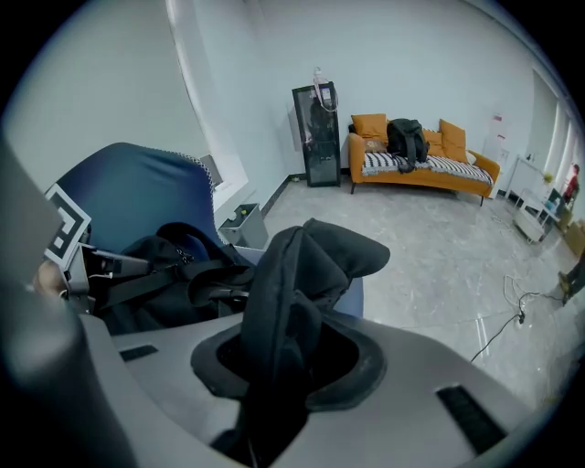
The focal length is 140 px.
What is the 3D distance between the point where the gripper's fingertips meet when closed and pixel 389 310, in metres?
0.641

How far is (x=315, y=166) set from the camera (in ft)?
4.425

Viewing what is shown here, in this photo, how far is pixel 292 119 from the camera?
1.272 metres

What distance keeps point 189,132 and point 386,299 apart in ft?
4.727

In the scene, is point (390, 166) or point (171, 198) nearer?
point (171, 198)

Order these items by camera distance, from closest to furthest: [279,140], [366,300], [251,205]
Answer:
[366,300], [251,205], [279,140]

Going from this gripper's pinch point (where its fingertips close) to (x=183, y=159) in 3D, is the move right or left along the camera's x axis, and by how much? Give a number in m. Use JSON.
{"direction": "left", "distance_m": 0.230}

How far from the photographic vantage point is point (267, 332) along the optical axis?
0.061m

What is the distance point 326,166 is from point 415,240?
1.064 m

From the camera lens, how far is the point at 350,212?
3.482ft

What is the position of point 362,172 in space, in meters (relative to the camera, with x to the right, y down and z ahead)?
(0.579, -0.548, 1.012)

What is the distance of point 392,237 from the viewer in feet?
2.584

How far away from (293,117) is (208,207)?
160.5 cm

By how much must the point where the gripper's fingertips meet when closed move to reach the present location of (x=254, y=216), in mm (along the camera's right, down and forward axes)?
(-228, -189, 721)

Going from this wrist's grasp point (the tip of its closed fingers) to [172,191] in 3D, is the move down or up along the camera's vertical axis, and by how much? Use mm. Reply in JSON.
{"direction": "up", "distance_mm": 155}

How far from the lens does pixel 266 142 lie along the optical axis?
45.82 inches

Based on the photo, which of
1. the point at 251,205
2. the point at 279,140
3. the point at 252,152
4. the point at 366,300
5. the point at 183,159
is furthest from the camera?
the point at 279,140

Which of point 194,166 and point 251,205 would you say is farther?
point 251,205

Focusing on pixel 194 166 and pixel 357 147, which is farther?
pixel 357 147

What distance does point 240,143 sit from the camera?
0.832 metres

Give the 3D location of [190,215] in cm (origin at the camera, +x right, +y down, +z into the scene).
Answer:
(-24.3, -5.5, 28.3)

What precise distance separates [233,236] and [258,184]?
22.30 inches

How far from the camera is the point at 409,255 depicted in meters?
0.664

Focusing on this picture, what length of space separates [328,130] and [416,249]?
121.4 cm

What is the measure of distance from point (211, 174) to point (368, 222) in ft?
4.176

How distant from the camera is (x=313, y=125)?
42.06 inches

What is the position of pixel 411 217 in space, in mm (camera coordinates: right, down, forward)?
(930, -165, 875)
